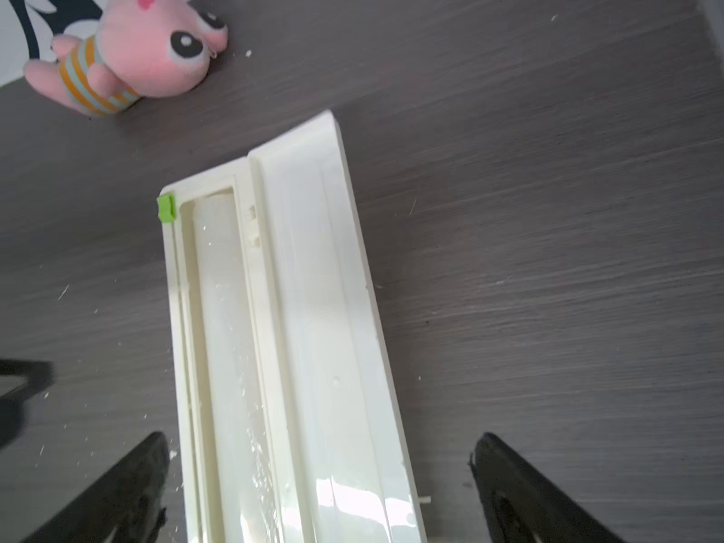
Checking: how far is the surface at <133, 499> from my camera right now in meters? Just the number.

0.071

At what distance from the camera does the surface at <528, 130> appear in meters? Just the number.

0.275

How far from the camera would you say the surface at <240, 346> is in meters? Just the number.

0.233

How far does the camera sit from the surface at <536, 237> in meters? Just the number.

0.260

In this picture, how far from the camera is the surface at <682, 343> in meters? Just the number.

0.231

How much greater is the camera distance to the surface at <37, 274> than to the surface at <564, 428> in meters? Just the number.

0.146

